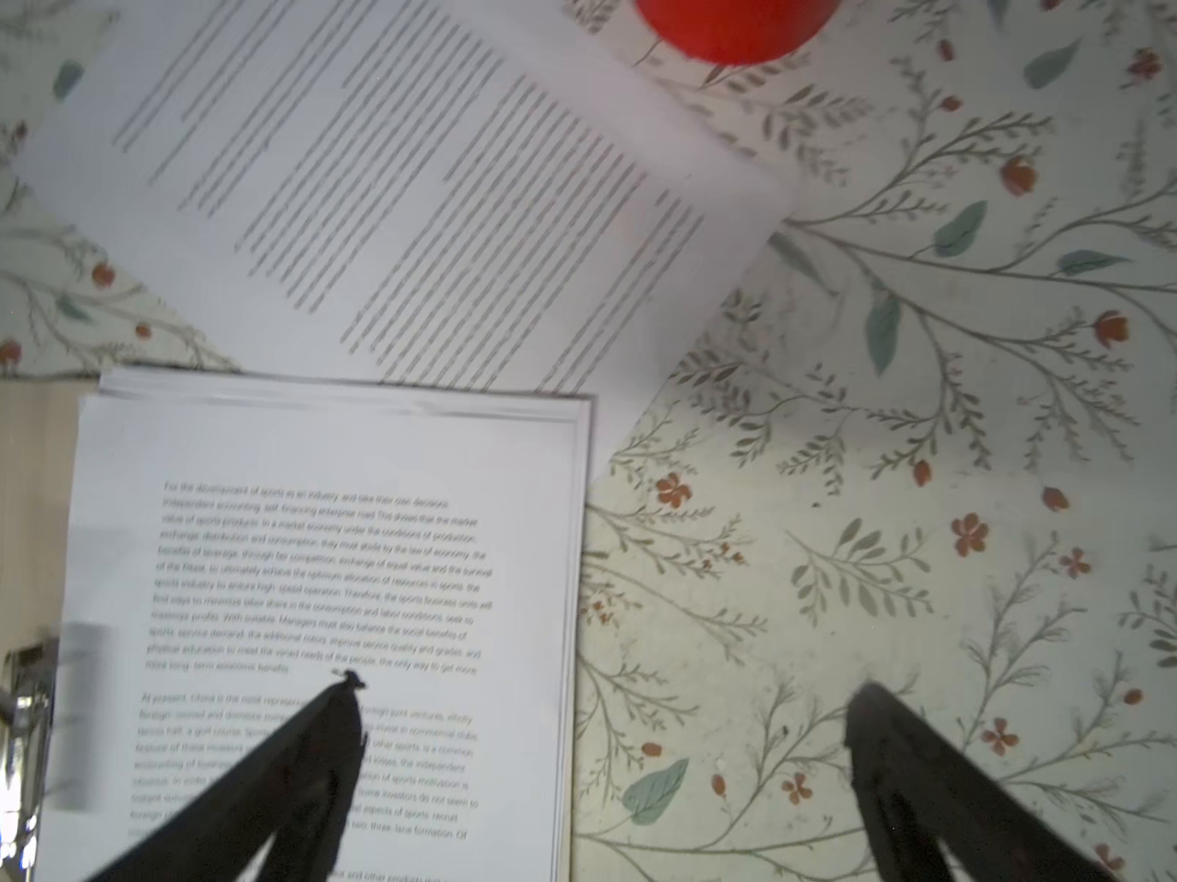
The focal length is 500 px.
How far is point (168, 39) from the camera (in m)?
0.230
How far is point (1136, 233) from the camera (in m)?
0.217
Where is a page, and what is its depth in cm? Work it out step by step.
Location: (293, 543)
Edges: (62, 629), (572, 653)
Apparent size = √((572 − 62)² + (653 − 629)²) = 511 px
Actual size ≈ 22.2 cm
Depth = focal length × actual size / apparent size = 500 × 22.2 / 511 = 21.7 cm
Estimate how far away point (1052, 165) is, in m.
0.220
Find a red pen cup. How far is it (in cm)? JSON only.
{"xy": [724, 31], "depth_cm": 20.7}
